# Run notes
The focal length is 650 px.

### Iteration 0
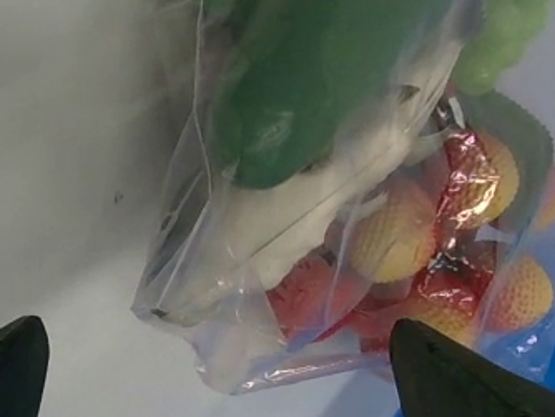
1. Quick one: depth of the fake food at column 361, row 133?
192 millimeters.
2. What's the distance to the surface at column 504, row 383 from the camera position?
107 millimeters.
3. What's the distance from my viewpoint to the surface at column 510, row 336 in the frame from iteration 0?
261 millimeters.

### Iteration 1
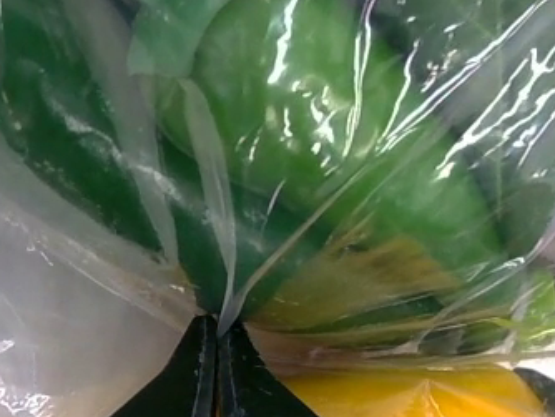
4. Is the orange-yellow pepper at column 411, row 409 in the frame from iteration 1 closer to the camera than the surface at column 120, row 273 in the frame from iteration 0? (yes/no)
Yes.
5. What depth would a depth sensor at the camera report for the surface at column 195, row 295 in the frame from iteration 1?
142 millimeters.
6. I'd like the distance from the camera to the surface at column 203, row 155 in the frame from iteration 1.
132 millimeters.
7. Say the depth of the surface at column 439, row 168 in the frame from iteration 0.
227 millimeters.
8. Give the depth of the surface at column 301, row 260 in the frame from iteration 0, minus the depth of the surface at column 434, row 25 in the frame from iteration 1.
60 millimeters.
